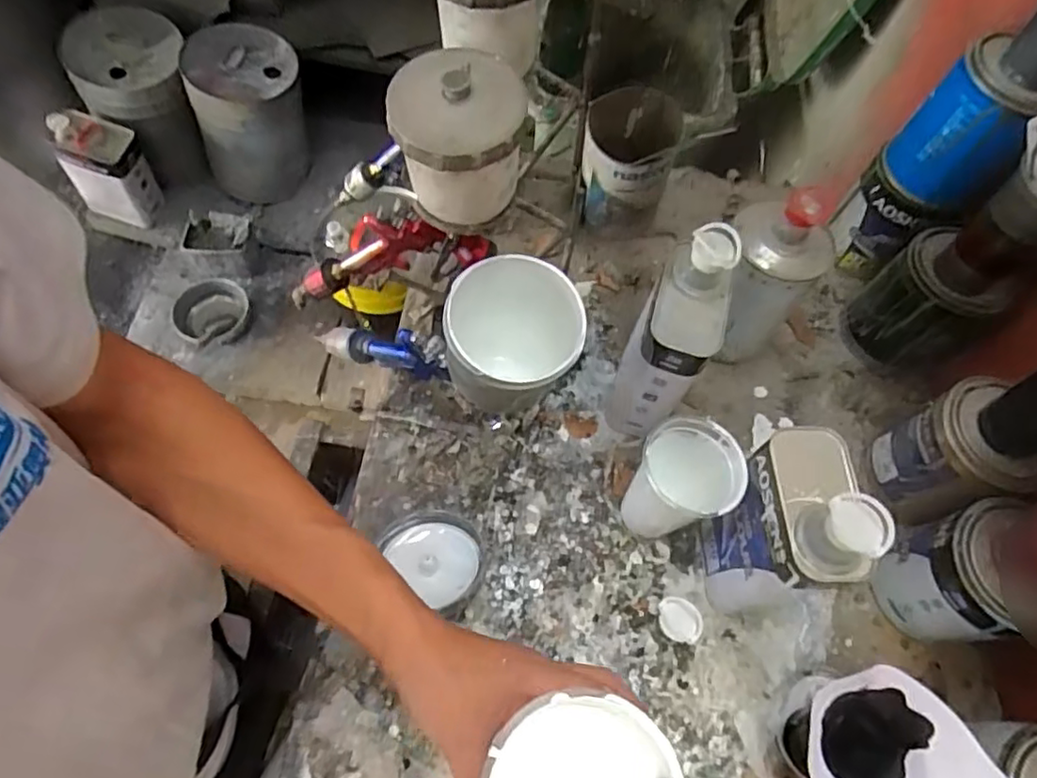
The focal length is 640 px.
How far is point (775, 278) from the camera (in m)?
0.620
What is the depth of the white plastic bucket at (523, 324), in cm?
48.9
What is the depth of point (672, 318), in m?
0.577
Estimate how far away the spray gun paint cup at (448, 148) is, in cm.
50.9
